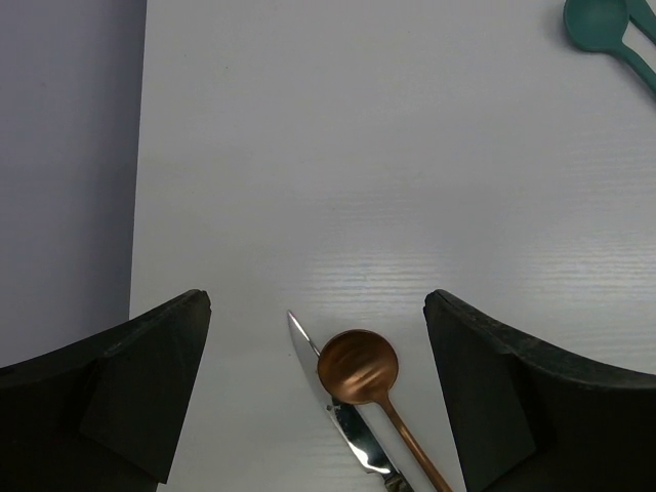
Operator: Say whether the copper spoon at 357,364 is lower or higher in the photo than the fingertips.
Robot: lower
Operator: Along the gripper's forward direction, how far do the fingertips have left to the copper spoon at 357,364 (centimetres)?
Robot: 1.6
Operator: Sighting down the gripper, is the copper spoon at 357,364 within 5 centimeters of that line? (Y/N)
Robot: N
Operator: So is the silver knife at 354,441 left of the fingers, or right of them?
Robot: right
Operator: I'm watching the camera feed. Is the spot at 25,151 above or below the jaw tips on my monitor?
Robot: above
